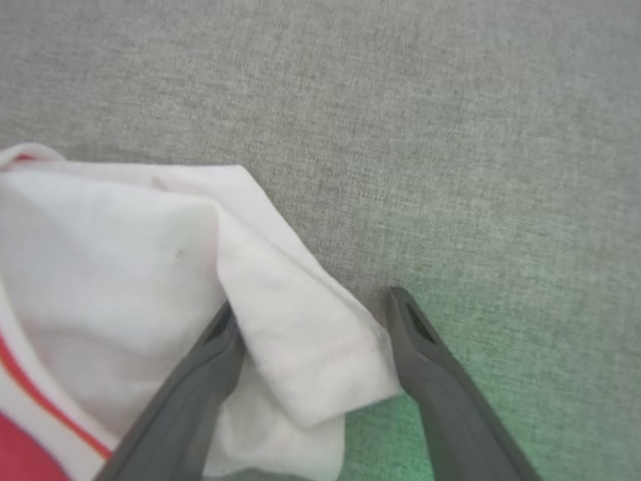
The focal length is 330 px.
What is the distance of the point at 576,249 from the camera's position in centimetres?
9.8

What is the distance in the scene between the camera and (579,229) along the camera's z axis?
0.326 feet

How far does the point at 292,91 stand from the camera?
0.344 feet

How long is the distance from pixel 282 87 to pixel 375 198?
4.7 cm

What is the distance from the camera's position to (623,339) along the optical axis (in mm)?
95

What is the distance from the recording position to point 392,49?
10.8 cm

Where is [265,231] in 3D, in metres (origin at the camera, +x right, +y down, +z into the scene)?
(-0.016, -0.003, 0.094)

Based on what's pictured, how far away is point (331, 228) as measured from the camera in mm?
98

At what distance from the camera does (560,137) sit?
0.104m

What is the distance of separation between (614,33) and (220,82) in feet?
0.445

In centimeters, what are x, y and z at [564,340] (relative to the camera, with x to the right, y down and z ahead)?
(7.0, 2.9, 9.5)

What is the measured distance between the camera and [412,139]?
0.337ft

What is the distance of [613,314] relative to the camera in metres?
0.096

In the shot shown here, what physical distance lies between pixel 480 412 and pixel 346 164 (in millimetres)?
71

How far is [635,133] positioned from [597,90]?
18 mm

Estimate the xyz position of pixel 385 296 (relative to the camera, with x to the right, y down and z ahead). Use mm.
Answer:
(18, 16, 94)

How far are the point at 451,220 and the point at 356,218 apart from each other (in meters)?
0.028

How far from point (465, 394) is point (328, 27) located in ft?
0.372
